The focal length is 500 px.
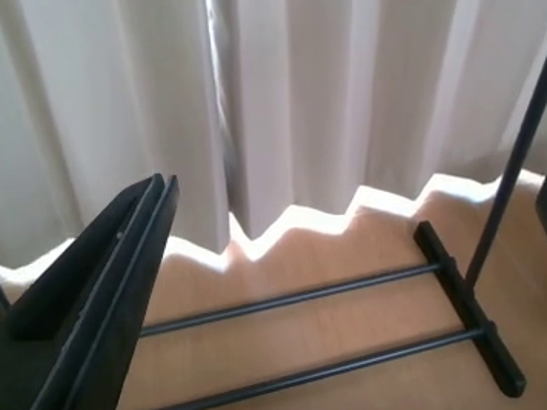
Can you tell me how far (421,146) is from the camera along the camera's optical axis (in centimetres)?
102.2

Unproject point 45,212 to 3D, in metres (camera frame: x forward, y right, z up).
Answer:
(0.959, -0.414, -0.014)

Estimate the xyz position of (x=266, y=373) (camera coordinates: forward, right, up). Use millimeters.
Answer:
(876, -10, -293)

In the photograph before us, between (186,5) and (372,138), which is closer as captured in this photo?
(186,5)

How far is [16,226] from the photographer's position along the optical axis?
0.953m

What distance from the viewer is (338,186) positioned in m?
1.051

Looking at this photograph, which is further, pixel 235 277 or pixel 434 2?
pixel 235 277

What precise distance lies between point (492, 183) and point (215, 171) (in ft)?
2.279

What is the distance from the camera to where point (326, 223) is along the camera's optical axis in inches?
44.47

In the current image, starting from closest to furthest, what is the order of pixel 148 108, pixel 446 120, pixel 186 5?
pixel 186 5 < pixel 148 108 < pixel 446 120

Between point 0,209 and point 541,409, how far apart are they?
989 millimetres

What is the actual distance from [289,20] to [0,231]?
2.071 feet

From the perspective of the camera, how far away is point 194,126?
2.800ft

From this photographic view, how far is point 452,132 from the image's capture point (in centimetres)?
105.7

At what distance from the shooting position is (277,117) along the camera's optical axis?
3.007 ft

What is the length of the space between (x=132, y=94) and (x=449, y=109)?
23.52 inches

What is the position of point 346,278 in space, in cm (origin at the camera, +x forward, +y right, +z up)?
(102.1, 15.1, -15.0)

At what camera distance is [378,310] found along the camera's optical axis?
0.959 meters

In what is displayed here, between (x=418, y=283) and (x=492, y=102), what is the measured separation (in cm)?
40.8

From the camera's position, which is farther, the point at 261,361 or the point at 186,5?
the point at 261,361

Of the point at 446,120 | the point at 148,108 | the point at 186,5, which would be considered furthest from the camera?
the point at 446,120

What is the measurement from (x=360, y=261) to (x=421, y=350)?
9.33 inches

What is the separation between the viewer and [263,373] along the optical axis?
87.6 centimetres
